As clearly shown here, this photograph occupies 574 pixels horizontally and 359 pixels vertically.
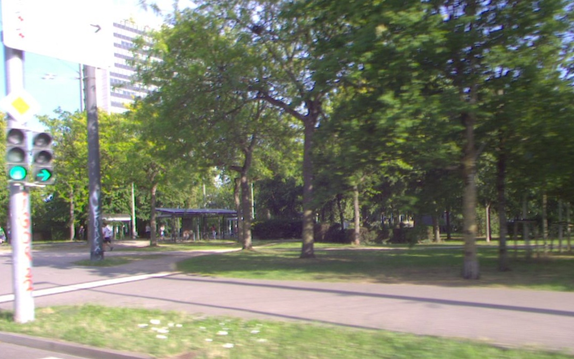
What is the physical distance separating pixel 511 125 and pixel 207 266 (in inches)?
413

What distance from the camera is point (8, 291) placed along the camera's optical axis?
13.0m

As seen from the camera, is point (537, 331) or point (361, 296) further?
point (361, 296)

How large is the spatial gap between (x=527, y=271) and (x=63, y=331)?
37.7 feet

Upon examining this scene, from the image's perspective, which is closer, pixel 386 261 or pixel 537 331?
pixel 537 331

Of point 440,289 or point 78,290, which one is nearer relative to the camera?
point 440,289

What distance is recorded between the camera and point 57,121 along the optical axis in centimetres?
4149

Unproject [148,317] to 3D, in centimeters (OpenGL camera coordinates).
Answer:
(-220, -212, -837)

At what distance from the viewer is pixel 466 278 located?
11.3m

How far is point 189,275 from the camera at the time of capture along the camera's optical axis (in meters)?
14.8

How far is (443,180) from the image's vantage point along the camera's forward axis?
14289 mm

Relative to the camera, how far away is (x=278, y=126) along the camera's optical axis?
26080mm

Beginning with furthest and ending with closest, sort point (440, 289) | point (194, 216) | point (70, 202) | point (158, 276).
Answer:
point (70, 202), point (194, 216), point (158, 276), point (440, 289)

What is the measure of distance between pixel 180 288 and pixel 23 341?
4.52 m

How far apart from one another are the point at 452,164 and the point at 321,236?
32.7 metres

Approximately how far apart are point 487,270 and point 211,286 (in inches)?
298

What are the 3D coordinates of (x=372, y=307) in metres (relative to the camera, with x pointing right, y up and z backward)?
(1.38, -1.98, -8.15)

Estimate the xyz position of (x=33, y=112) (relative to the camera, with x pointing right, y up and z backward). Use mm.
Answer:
(-4065, 1015, -8967)

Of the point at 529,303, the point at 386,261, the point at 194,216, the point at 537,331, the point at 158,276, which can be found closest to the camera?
the point at 537,331

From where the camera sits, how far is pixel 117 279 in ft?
48.4

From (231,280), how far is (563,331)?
27.6ft

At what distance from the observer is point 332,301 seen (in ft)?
29.2

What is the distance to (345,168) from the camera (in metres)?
14.1
